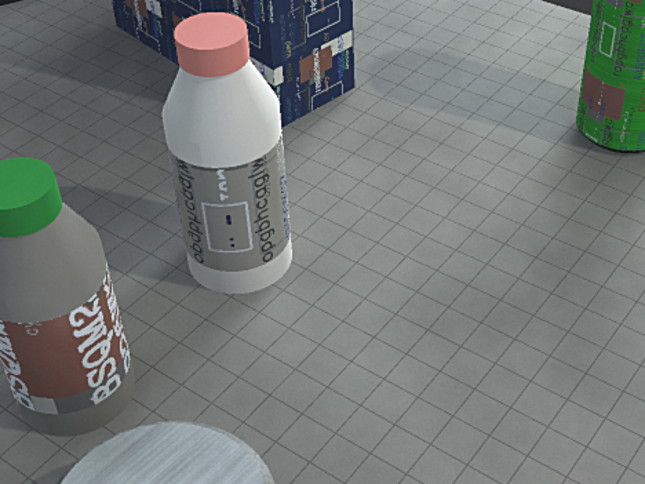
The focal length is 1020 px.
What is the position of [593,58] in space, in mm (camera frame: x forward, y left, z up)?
(533, -143, 97)

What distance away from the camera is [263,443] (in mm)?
425

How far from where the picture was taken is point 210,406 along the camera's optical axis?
440 millimetres

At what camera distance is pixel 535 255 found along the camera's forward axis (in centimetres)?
50.0

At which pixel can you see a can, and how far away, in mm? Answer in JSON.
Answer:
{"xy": [644, 14], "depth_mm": 496}

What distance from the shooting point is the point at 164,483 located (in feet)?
1.216

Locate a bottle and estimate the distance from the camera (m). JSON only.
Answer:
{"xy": [47, 301], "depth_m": 0.380}

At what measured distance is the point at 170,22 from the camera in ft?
2.038

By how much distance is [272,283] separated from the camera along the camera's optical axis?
1.619 feet

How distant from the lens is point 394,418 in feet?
1.413

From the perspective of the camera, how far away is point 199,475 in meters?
0.372
